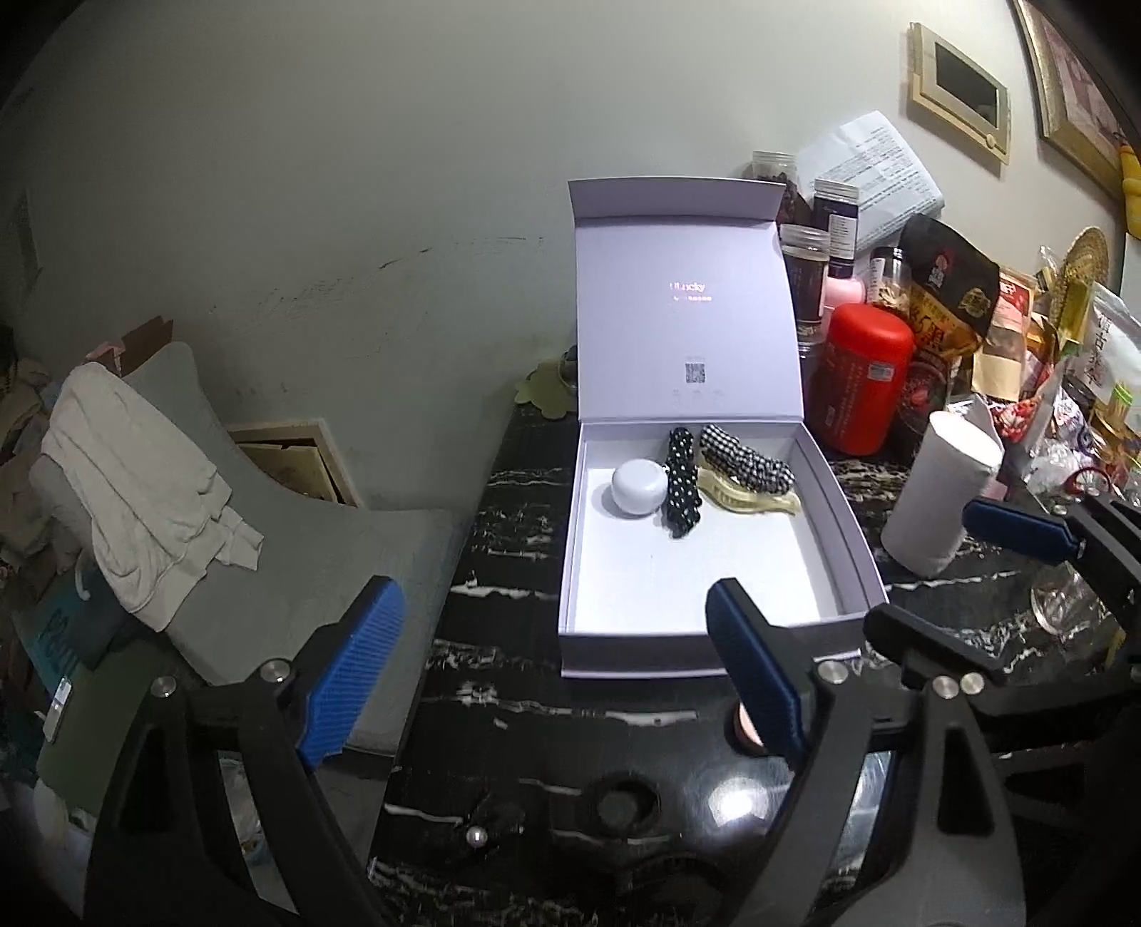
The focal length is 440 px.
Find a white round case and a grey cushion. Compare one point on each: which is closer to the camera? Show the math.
White round case: at (640, 487), depth ~ 36.6 cm
Grey cushion: at (242, 491), depth ~ 68.8 cm
Comparison: 36.6 < 68.8
Answer: white round case
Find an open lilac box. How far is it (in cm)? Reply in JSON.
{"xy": [849, 528], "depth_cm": 28.2}
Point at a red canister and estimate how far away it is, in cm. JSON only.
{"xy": [863, 379], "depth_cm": 35.9}
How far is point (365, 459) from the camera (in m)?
0.83
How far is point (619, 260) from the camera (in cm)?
41.0
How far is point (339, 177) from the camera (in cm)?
50.0
